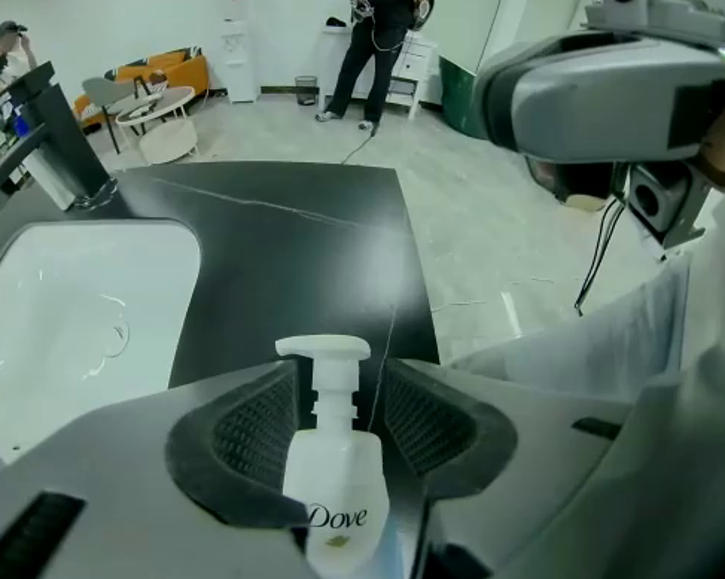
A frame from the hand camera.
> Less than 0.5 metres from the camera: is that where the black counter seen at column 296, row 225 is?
yes
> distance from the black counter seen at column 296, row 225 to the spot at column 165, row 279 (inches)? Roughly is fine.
Somewhere around 5 inches.
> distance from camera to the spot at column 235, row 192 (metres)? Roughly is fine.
0.20 metres.
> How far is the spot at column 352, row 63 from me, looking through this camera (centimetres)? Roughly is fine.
It's roughly 132 centimetres from the lens.
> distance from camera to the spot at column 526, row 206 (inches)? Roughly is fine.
About 64 inches from the camera.
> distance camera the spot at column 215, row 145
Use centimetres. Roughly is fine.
It's roughly 141 centimetres from the lens.
